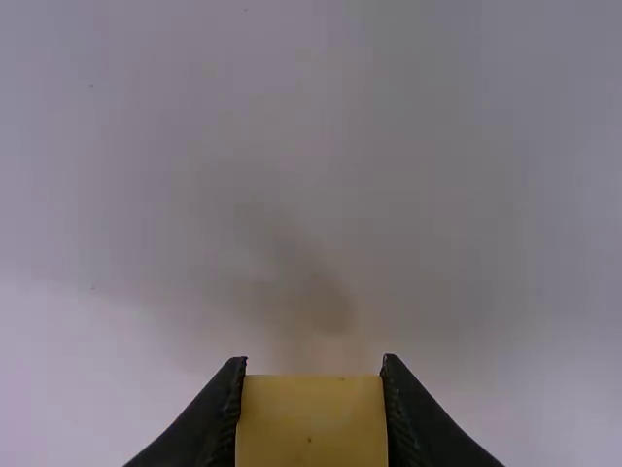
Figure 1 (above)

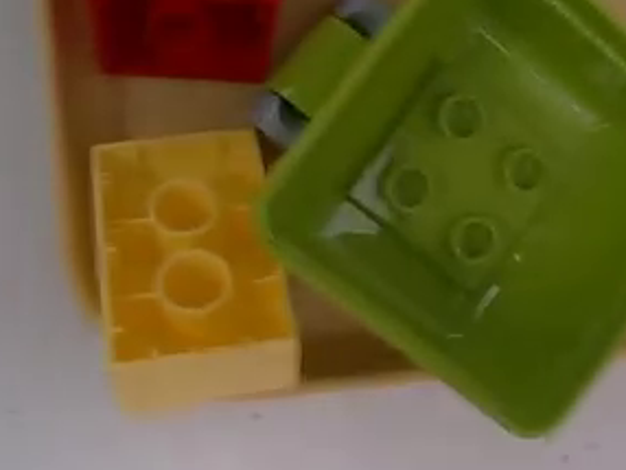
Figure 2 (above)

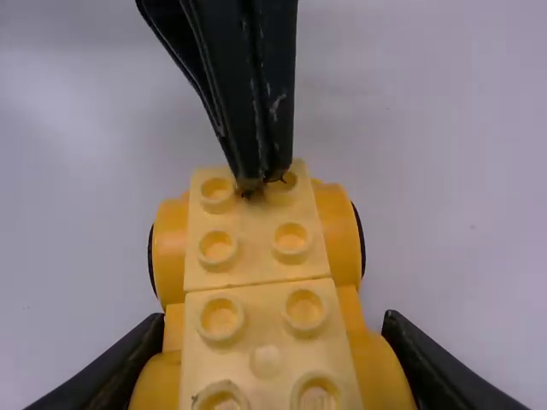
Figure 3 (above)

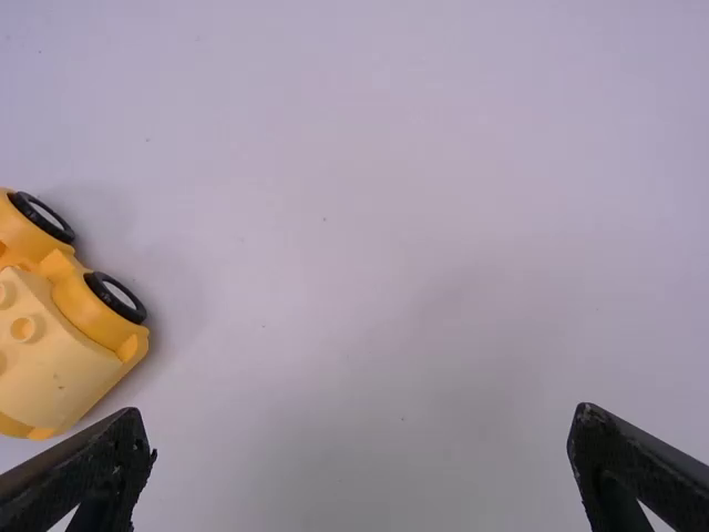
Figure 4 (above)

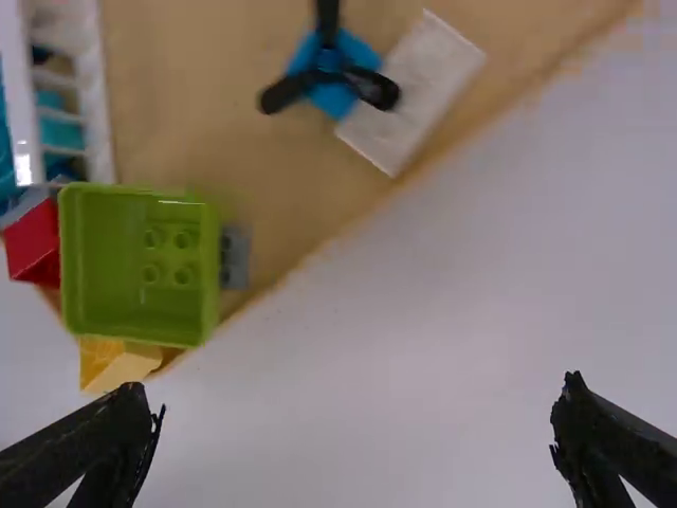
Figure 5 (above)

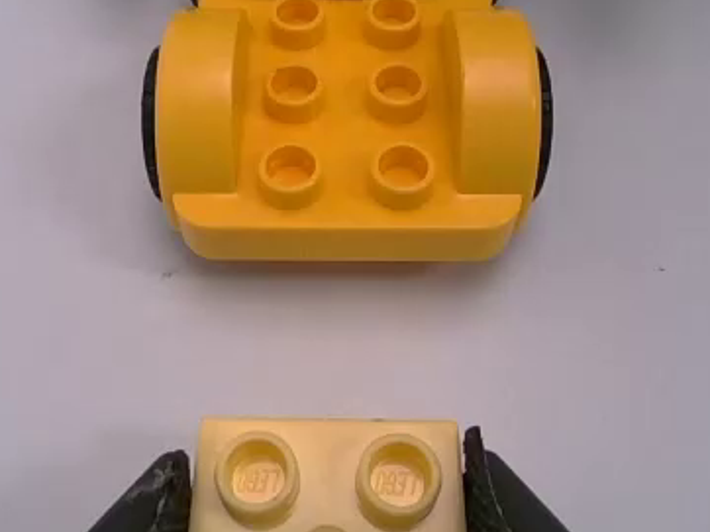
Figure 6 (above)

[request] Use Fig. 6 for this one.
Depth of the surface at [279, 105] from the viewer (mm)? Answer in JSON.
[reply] {"value_mm": 115}
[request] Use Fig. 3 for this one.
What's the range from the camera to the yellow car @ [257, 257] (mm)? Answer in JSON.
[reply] {"value_mm": 78}
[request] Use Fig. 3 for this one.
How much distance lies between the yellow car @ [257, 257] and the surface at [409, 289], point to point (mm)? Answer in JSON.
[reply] {"value_mm": 62}
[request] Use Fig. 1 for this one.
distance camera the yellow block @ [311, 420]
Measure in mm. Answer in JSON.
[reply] {"value_mm": 83}
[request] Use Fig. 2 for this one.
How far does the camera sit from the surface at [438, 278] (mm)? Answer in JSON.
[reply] {"value_mm": 165}
